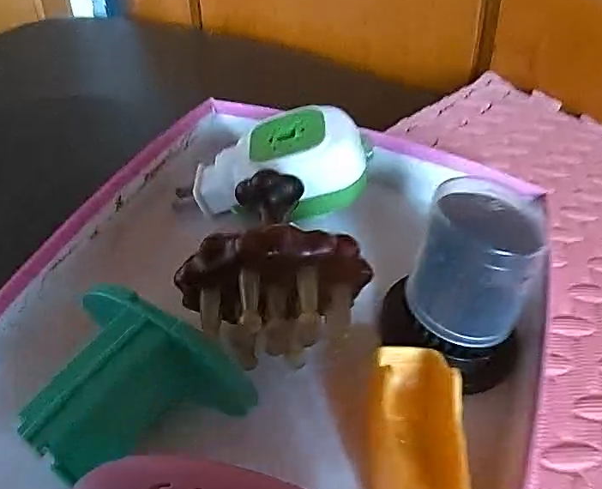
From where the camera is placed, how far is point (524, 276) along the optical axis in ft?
0.531

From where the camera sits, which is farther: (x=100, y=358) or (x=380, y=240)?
(x=380, y=240)

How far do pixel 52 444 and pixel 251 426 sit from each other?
6.8 centimetres

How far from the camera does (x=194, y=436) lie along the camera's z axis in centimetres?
16.5

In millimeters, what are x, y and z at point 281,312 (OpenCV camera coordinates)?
(-6, 20, 154)

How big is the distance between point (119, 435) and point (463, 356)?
0.387 ft

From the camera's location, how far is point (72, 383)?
14.1 cm

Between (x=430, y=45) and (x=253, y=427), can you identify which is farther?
(x=430, y=45)

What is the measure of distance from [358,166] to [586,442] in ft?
0.476

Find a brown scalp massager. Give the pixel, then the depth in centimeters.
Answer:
(274,281), 15.5 centimeters

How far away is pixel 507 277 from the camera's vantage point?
0.161m

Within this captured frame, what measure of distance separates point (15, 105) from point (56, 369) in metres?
0.415

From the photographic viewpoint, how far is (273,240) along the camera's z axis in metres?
0.153

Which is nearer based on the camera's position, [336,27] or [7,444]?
[7,444]

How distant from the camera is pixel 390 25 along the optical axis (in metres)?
0.496

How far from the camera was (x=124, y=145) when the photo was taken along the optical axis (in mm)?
382

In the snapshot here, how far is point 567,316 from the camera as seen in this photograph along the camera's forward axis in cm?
22.6

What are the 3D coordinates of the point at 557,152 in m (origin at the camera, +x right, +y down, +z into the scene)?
(0.182, -0.075, 0.345)
